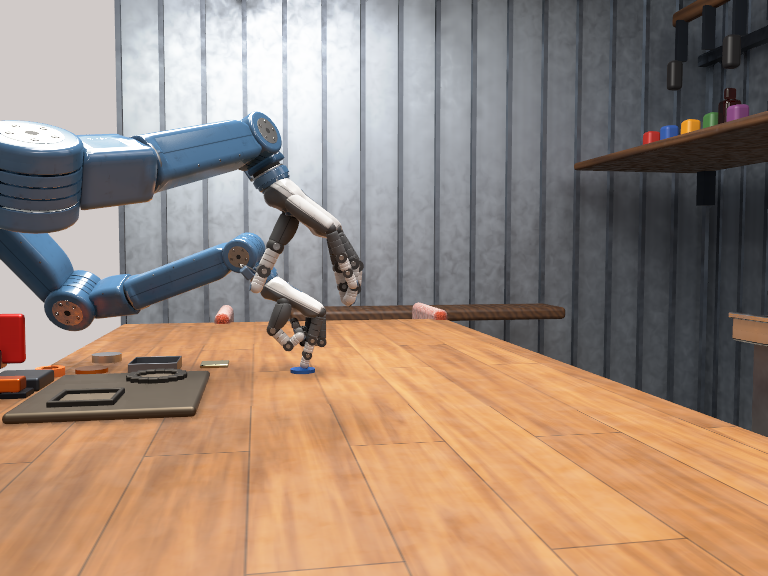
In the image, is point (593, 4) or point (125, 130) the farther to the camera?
point (593, 4)

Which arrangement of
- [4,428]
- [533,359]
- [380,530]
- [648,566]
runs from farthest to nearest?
1. [533,359]
2. [4,428]
3. [380,530]
4. [648,566]

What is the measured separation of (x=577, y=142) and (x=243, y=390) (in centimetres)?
293.8

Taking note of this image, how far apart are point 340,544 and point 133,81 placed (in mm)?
3222

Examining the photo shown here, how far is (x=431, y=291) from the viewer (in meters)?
3.701

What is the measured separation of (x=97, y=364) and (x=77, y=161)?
984 mm

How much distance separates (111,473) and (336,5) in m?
3.159

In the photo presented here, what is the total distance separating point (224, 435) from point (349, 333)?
1275 mm

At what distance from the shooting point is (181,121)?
3.420 metres

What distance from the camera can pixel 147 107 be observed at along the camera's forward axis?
133.36 inches

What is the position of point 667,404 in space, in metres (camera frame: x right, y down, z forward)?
(0.514, 0.211, 1.244)

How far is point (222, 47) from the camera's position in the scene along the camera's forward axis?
3437mm

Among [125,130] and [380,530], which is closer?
[380,530]

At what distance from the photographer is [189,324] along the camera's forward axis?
101.23 inches

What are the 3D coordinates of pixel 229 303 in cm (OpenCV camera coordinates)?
(-79.0, 7.9, 351.1)

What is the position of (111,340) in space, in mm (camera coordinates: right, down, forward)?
(-839, 162, 2114)

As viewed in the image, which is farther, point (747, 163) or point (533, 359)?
point (747, 163)

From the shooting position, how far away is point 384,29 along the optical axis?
11.742 ft

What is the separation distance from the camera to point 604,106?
382.5 centimetres

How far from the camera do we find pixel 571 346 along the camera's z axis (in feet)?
12.667

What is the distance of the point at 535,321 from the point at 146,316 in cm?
206.9

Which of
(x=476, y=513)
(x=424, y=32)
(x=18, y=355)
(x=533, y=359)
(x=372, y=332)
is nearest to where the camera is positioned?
(x=476, y=513)

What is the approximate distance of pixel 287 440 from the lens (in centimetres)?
100.5
